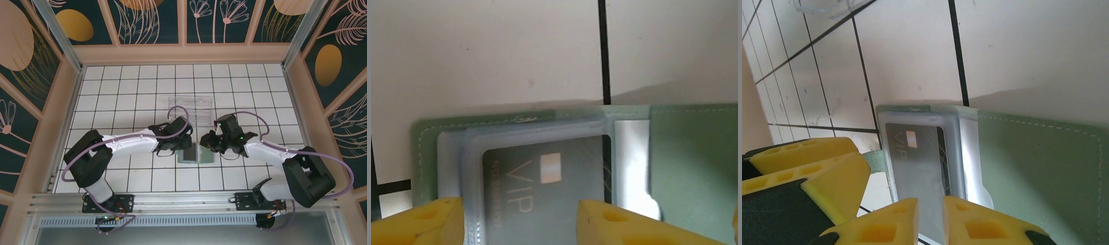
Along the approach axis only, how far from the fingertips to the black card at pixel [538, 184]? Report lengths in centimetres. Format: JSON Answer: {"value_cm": 2.9}
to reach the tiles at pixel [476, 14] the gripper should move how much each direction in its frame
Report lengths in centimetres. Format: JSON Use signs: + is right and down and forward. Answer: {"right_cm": -1.7, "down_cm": -4.2, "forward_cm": 5.9}
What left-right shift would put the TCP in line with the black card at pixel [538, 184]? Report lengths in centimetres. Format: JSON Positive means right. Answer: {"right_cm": 0.7}
